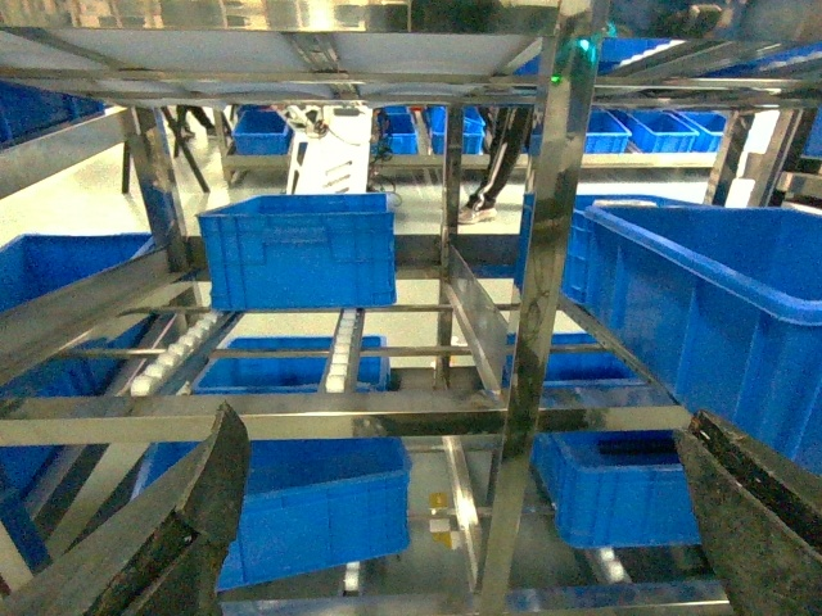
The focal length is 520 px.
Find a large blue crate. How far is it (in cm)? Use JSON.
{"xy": [284, 250], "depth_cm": 84.8}
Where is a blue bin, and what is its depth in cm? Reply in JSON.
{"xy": [717, 308], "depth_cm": 50.3}
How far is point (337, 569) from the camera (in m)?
1.073
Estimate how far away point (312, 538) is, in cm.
82.9
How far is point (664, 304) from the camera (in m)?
0.615
